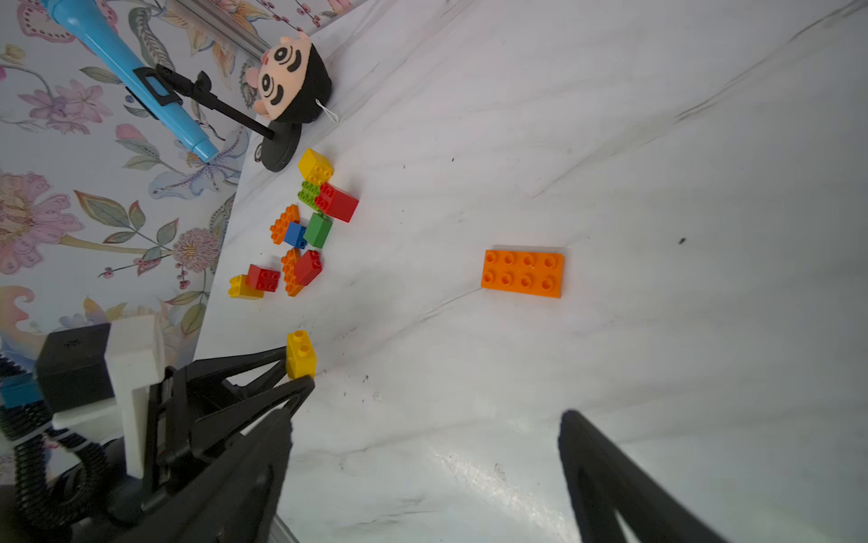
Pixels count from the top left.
In order to be centred horizontally, the blue brick at (294, 238) would have to be shifted to the right.
the orange brick at (513, 272) is the destination; in depth from the camera, the blue brick at (294, 238) goes closer
With the orange brick at (513, 272) as the reference, the green brick at (321, 225) lies to the left in the picture.
direction to move the small yellow lego brick at (299, 349) to reach the orange brick at (513, 272), left or right: right
Along the camera's depth axis, the green brick at (321, 225) relative to the orange brick at (513, 272) is farther.
the green brick at (321, 225) is the destination; in depth from the camera, the small yellow lego brick at (299, 349) goes farther
The answer for where the blue brick at (294, 238) is vertically in the image relative to the small yellow lego brick at (299, 349) is up.
In image terms, the vertical direction the green brick at (321, 225) must move to reach the small yellow lego brick at (299, 349) is down.
